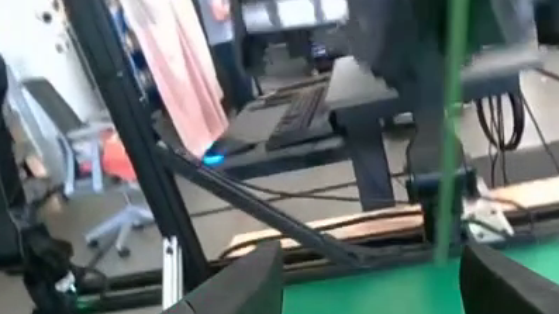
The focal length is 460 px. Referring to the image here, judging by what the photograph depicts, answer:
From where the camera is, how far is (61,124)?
290.3 cm

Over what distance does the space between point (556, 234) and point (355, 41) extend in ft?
1.651

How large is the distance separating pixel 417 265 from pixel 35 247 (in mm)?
536

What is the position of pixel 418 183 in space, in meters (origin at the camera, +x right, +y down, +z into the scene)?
(0.174, 0.033, 0.551)

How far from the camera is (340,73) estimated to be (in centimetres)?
123.6

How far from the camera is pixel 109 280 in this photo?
0.762 meters

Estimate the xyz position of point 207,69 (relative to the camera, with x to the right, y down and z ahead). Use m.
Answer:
(-0.605, -0.750, 4.116)

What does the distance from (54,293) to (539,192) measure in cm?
75.5

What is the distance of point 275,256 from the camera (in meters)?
0.095

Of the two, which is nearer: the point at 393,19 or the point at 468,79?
the point at 393,19

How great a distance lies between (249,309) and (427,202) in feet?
1.775

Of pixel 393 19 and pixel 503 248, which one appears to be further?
pixel 503 248

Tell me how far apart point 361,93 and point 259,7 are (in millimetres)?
796

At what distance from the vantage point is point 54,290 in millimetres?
717

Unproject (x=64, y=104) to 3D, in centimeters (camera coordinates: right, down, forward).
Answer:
(-131.0, -31.3, 299.2)

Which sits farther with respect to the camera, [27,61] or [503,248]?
[27,61]

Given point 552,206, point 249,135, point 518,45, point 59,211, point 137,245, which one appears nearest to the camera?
point 518,45

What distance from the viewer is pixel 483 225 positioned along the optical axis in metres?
0.586

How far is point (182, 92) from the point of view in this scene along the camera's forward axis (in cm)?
401.1

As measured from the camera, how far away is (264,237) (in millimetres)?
761

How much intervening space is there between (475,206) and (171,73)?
362.8 cm

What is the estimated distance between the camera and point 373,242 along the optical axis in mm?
649

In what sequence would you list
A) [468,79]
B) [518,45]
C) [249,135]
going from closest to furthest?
[518,45]
[468,79]
[249,135]
